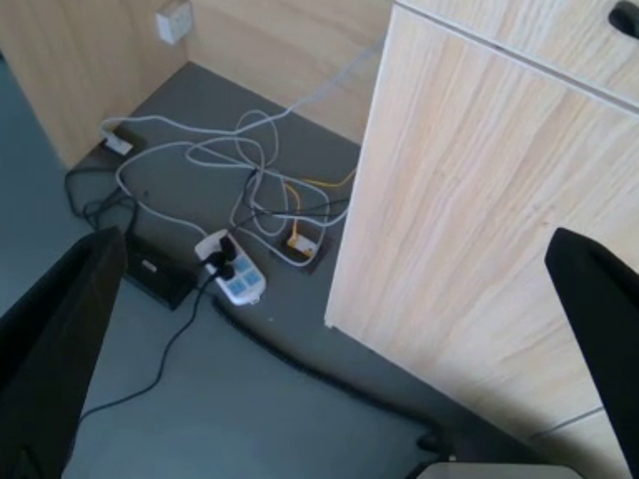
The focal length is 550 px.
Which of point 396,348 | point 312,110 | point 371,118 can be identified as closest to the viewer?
point 371,118

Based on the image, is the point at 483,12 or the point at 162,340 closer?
the point at 483,12

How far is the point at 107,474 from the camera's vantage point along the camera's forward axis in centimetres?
92.9

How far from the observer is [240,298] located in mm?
1091

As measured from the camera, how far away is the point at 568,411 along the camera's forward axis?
828 millimetres

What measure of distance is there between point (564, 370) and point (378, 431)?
0.38m

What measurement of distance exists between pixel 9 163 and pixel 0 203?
10.4cm

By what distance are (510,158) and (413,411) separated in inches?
24.53

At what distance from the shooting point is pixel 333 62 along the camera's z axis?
1139 mm

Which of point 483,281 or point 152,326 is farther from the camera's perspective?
point 152,326

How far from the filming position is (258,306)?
43.33 inches

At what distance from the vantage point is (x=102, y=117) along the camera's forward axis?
4.008ft

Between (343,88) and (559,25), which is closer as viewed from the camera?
(559,25)

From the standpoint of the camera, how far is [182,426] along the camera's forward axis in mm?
978

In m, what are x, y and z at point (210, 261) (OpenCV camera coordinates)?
(-0.217, 0.046, 1.110)

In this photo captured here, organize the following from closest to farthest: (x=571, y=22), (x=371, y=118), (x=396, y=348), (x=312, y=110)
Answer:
1. (x=571, y=22)
2. (x=371, y=118)
3. (x=396, y=348)
4. (x=312, y=110)

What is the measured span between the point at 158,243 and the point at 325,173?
1.281 feet

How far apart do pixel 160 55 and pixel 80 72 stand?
22.0cm

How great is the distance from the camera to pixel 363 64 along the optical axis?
1.10m

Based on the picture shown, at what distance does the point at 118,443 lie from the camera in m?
0.96

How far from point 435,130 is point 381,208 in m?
0.16

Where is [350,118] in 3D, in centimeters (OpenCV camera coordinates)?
(6.8, -26.3, 123.6)

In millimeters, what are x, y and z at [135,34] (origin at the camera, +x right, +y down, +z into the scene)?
(-389, -435, 1186)
